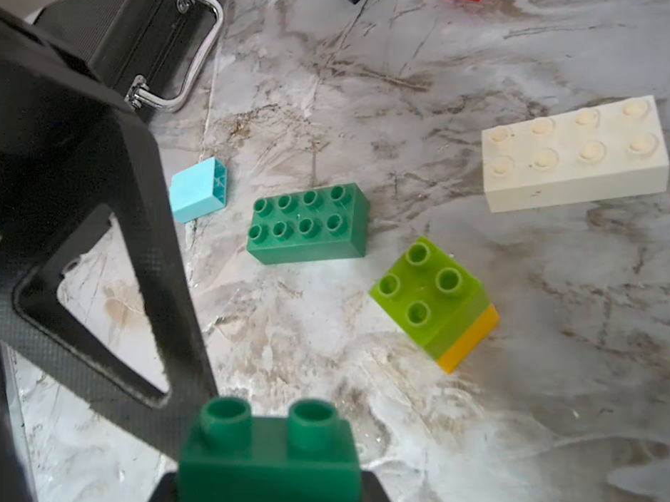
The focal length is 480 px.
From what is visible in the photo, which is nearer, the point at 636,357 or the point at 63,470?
the point at 636,357

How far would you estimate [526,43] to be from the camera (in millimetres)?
266

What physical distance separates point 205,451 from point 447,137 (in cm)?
21.6

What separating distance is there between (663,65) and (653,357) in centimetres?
12.4

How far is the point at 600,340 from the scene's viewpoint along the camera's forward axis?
7.77 inches

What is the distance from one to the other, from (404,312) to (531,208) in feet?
0.276

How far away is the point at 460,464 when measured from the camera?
19.9 centimetres

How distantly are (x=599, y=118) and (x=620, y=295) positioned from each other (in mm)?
67

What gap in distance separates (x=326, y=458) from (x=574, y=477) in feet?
0.446

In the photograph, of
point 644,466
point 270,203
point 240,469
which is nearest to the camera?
point 240,469

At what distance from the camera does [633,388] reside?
18.8cm

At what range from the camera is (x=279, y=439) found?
8.8 centimetres

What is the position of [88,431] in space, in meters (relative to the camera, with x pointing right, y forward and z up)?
(-0.154, 0.285, -0.104)

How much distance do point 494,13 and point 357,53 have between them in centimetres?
8.4

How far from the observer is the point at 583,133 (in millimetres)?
212

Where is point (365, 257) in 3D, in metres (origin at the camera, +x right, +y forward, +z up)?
(0.013, 0.252, -0.003)

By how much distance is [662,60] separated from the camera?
0.763ft

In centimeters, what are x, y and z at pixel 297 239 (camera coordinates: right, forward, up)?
(-2.1, 25.1, 0.6)

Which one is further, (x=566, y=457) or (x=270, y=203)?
(x=270, y=203)

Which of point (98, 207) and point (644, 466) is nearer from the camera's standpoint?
point (98, 207)

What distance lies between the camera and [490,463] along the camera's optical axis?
0.195 metres

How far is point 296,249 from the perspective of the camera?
0.830 ft

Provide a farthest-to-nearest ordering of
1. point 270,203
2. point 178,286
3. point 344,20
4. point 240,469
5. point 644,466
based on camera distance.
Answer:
point 344,20, point 270,203, point 644,466, point 178,286, point 240,469
